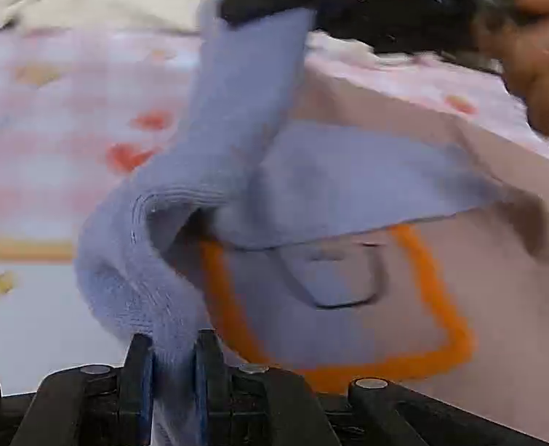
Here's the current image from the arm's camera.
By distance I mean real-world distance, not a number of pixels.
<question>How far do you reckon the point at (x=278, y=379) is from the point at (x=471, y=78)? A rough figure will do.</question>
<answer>roughly 61cm</answer>
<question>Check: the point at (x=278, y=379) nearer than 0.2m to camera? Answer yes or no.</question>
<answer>yes</answer>
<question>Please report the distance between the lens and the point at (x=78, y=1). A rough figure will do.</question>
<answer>roughly 44cm</answer>
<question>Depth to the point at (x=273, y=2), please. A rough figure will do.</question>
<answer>roughly 20cm</answer>
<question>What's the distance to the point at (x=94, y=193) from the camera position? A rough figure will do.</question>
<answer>roughly 29cm</answer>
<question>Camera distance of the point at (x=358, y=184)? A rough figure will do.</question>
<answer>roughly 35cm</answer>
